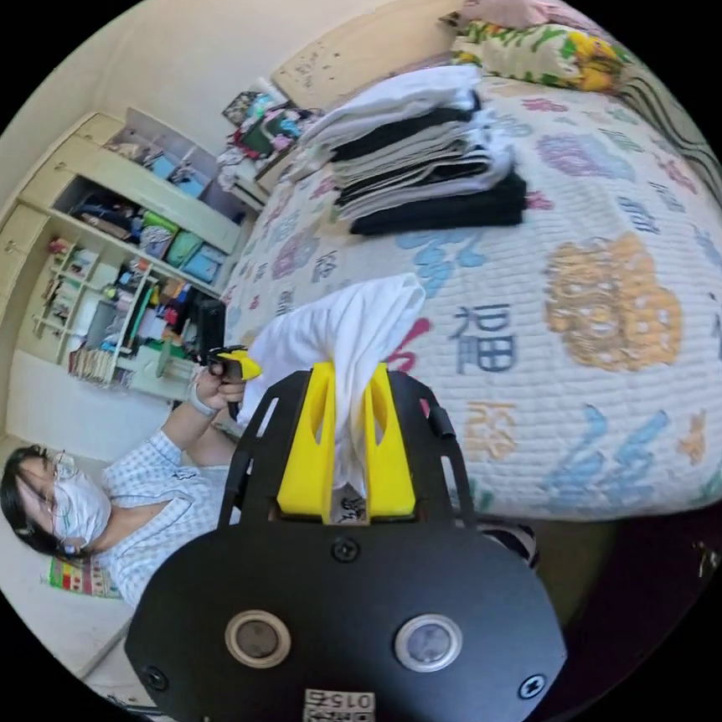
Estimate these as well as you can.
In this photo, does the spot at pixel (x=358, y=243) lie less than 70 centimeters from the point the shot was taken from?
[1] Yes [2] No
1
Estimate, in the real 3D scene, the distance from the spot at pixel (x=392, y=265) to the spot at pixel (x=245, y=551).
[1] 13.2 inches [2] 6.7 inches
1
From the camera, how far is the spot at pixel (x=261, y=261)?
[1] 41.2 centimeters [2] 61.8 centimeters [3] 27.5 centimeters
2
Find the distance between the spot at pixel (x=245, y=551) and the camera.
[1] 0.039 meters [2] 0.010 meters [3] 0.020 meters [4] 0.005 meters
1
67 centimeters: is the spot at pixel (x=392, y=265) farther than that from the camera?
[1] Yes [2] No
2
